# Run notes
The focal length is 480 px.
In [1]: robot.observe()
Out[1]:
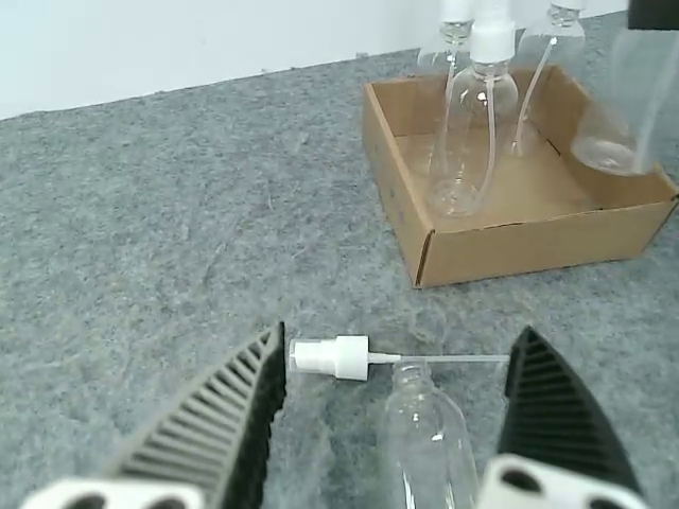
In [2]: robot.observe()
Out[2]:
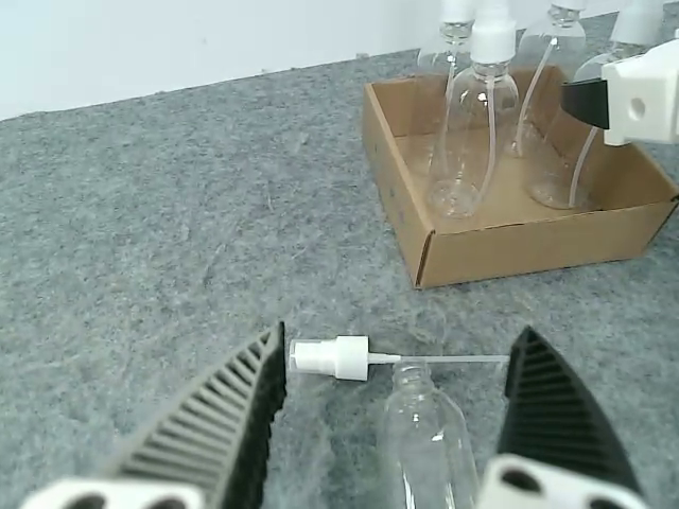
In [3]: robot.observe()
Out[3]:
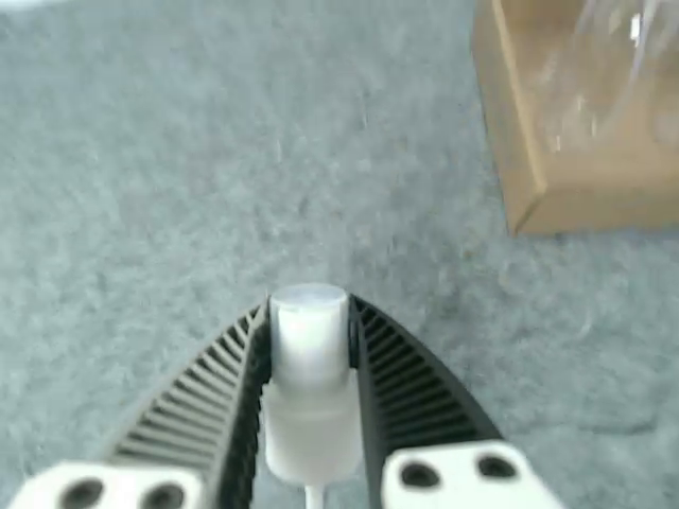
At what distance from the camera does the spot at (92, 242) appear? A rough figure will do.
29 cm, roughly.

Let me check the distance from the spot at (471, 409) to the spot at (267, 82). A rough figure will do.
Close to 29 cm.

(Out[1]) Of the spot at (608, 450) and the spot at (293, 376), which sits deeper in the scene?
My answer is the spot at (293, 376).

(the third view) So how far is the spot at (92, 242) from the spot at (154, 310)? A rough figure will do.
Approximately 6 cm.

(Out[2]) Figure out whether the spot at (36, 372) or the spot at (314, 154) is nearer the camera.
Going with the spot at (36, 372).

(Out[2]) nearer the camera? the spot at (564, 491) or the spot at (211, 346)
I'd say the spot at (564, 491).

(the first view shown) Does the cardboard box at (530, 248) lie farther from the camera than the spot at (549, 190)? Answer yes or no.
no

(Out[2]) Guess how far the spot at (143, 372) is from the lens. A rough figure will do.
About 29 cm from the camera.

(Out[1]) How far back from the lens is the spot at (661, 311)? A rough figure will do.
I'd estimate 30 cm.

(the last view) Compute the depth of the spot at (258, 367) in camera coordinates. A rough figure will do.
Approximately 11 cm.

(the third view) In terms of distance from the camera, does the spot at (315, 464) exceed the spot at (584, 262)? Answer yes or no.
no

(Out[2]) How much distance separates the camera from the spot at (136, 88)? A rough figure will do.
It's 53 cm away.

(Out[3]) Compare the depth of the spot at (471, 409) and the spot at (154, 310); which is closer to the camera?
The spot at (471, 409), it seems.

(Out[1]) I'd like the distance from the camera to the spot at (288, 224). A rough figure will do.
I'd say 37 cm.

